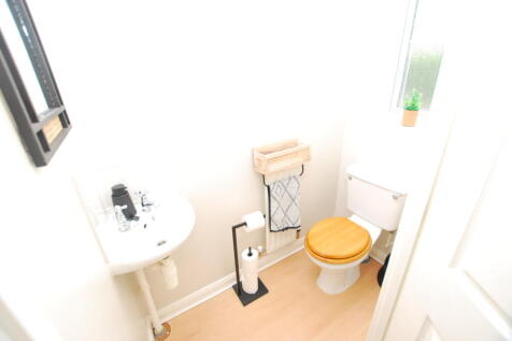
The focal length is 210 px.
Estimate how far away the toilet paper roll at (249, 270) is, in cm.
148.3
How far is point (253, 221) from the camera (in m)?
1.288
